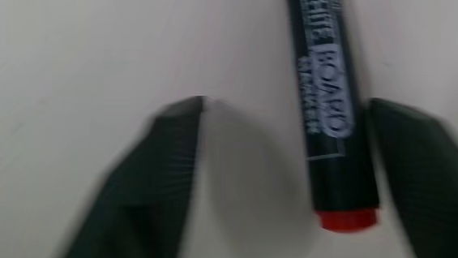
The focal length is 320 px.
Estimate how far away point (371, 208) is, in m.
0.084
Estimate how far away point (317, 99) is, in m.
0.090
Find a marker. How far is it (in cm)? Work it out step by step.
Pixel: (325, 63)
Endpoints: (295, 62), (351, 55)
Apparent size = √((351 - 295)² + (62 - 55)²) = 56 px
Actual size ≈ 1.7 cm
Depth = focal length × actual size / apparent size = 320 × 1.7 / 56 = 9.7 cm
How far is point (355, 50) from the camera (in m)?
0.103
